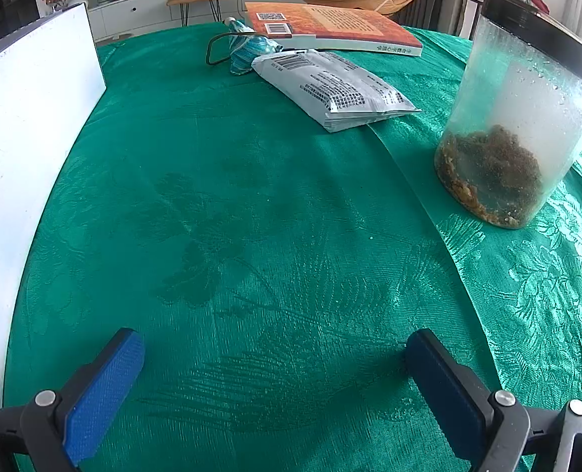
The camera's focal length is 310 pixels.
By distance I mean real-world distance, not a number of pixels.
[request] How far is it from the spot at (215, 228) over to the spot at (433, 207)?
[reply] 120 millimetres.
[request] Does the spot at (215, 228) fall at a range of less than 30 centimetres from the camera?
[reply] Yep.
